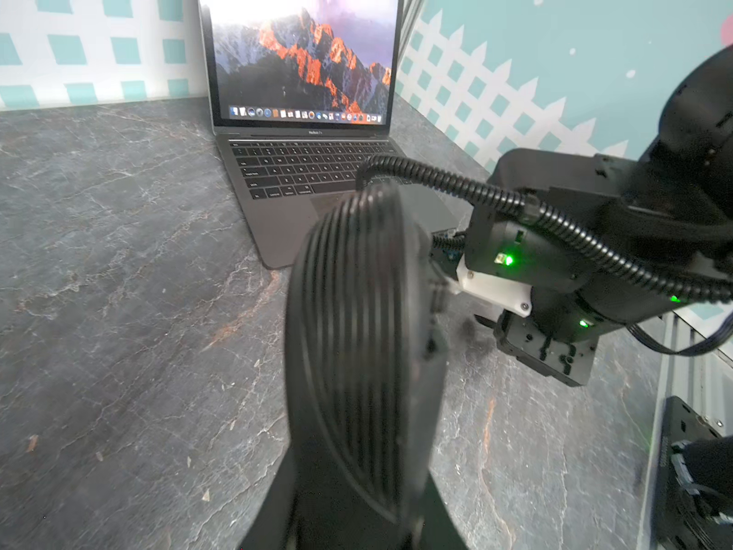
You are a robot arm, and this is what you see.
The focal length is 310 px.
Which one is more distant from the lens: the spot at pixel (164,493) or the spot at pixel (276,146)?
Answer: the spot at pixel (276,146)
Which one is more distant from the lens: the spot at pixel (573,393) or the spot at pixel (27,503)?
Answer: the spot at pixel (573,393)
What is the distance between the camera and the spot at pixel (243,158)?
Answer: 38 centimetres
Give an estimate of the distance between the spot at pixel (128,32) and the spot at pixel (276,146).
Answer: 22 centimetres
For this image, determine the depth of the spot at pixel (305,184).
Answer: 40 centimetres
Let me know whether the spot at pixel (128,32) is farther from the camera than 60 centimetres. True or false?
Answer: false
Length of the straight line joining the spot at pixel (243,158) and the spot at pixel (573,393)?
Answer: 48 centimetres
